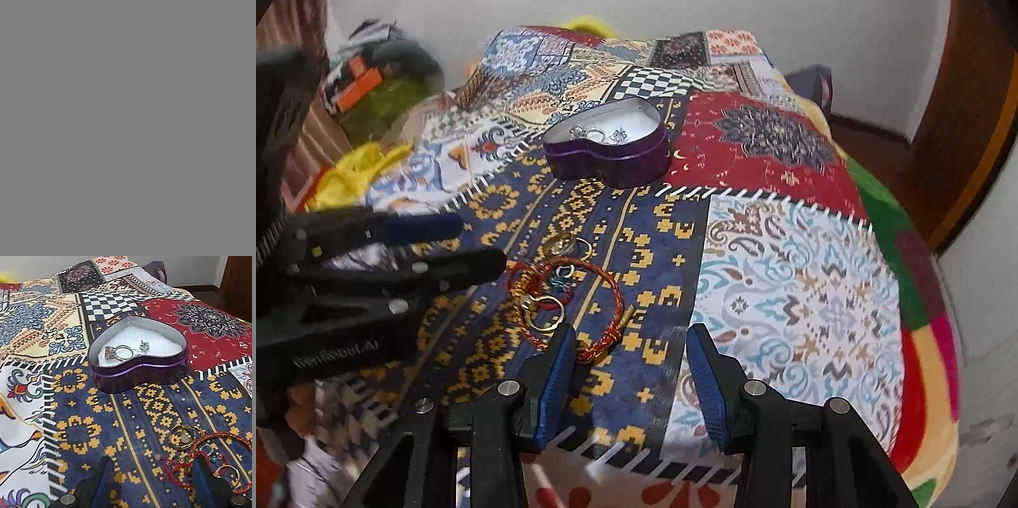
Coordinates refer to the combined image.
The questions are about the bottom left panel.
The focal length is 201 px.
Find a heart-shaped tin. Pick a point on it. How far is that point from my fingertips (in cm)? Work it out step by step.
Where the fingertips would meet: pixel (153, 463), depth ≈ 13.1 cm
Heart-shaped tin: pixel (141, 364), depth ≈ 18.0 cm
Forward = object depth - fingertip depth = 18.0 - 13.1 = 4.9 cm
Right of the fingertips ≈ -1.2 cm
Down from the fingertips ≈ -7.7 cm
Total distance = √(forward² + right² + down²) = √(4.9² + (-1.2)² + (-7.7)²) = 9.2 cm
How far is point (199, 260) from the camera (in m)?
1.500
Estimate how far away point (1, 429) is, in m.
0.140
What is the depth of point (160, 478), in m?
0.141
